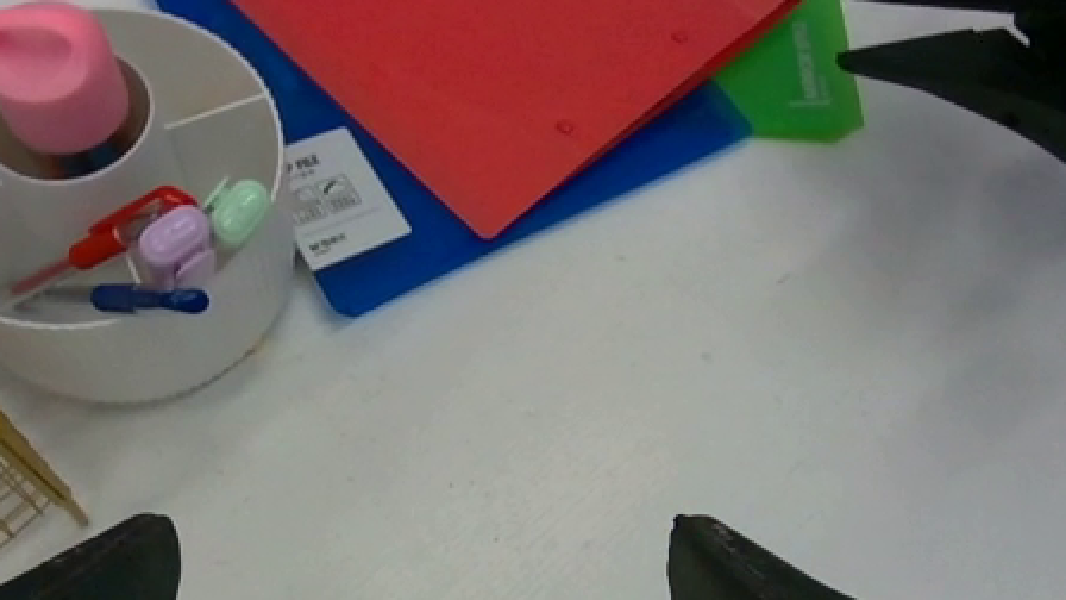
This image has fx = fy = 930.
If the robot kept only the right half of the image, would the blue pen at (146, 298) still be visible? Format: JSON
=> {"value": "no"}
When a scanner sweeps this picture from top to bottom, does it reach the pink-capped bottle at (51, 77) later than the blue pen at (146, 298)? Format: JSON
=> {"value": "no"}
